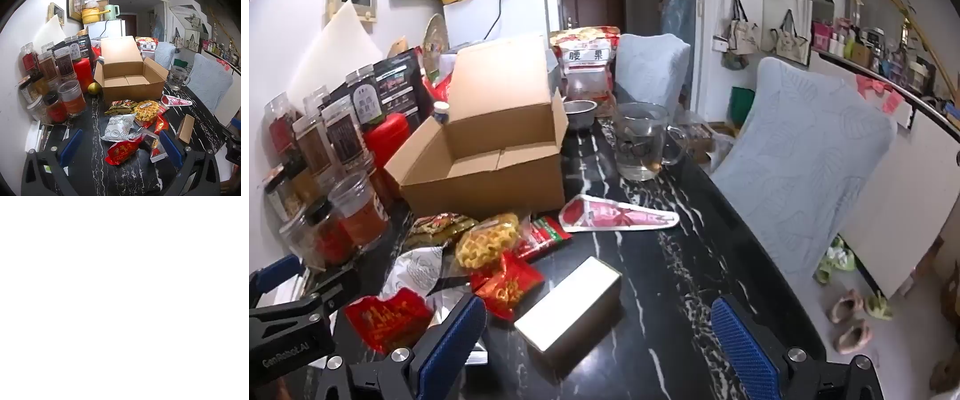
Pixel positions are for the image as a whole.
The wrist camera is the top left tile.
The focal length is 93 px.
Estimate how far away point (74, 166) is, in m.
0.181
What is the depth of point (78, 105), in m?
0.301
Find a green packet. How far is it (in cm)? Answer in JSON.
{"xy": [119, 109], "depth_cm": 27.4}
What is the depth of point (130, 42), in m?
0.517
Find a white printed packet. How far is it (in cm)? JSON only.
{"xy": [119, 128], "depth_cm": 21.4}
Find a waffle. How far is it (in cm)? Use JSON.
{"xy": [147, 111], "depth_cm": 27.1}
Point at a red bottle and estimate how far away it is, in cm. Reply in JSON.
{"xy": [83, 72], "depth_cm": 36.1}
